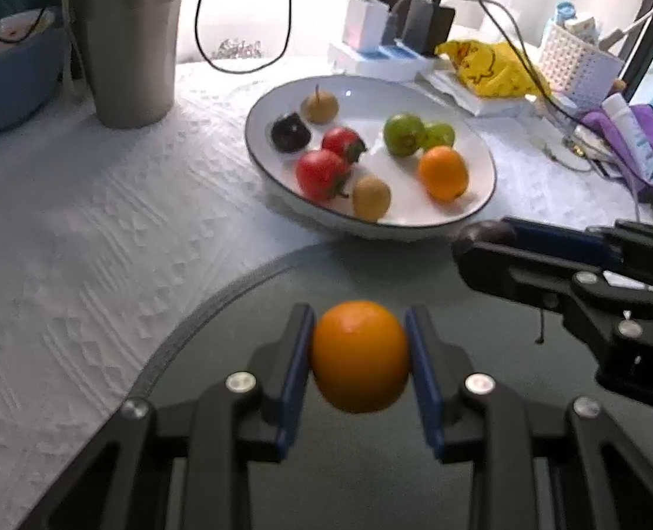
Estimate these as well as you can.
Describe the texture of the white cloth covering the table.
It has a raised, quilted-looking pattern with small diamond shapes and lines.
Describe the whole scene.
A robotic gripper holds a round orange fruit above a dark, rounded surface on a table with a white cloth. Behind it is a pale bowl with a dark rim holding small red, green, orange, brownish and dark fruit-like items. Cables, a yellow bag-like item, a white basket and other clutter sit toward the back, and part of another dark mechanical arm shows on the right.
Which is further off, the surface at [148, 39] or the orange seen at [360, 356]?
The surface at [148, 39].
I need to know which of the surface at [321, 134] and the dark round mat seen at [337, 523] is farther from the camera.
The surface at [321, 134].
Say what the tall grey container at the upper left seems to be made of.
It seems to be made of metal.
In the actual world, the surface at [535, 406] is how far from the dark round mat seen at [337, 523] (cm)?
Approximately 9.4 centimetres.
